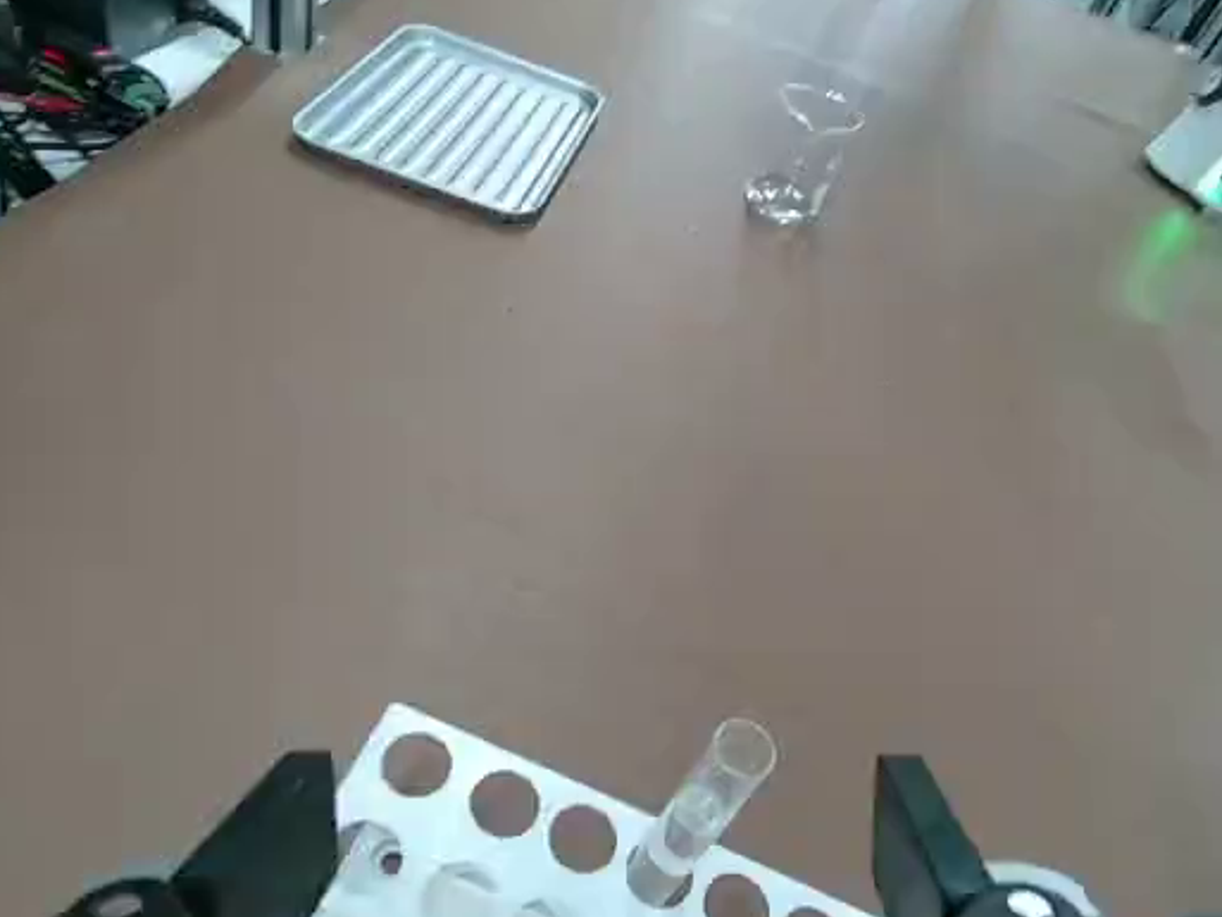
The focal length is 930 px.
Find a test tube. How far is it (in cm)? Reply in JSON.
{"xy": [737, 763], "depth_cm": 25.6}
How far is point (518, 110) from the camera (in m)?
0.813
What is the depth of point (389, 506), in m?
0.496
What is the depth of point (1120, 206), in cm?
108.3
